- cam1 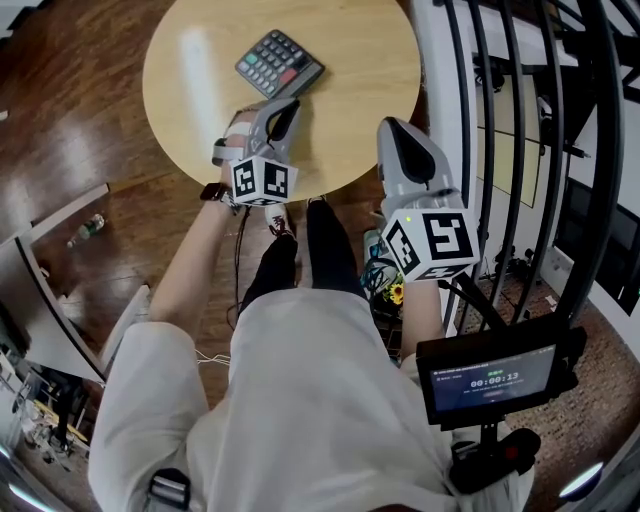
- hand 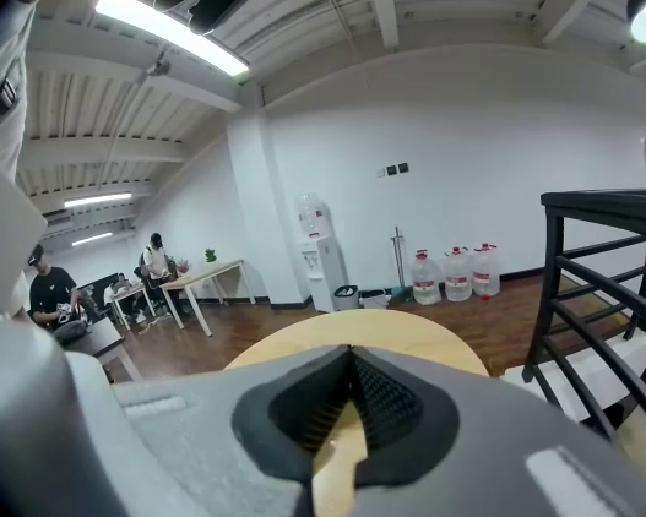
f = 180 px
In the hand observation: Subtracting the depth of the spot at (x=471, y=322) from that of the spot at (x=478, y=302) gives 0.2 metres.
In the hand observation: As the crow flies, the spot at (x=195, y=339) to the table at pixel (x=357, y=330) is 2.4 metres.
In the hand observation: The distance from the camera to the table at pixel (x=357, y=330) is 0.5 metres.
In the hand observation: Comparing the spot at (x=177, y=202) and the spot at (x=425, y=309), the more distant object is the spot at (x=177, y=202).
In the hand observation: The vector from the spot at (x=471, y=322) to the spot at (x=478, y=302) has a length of 0.3 metres.
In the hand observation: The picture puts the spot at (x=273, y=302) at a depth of 2.4 metres.
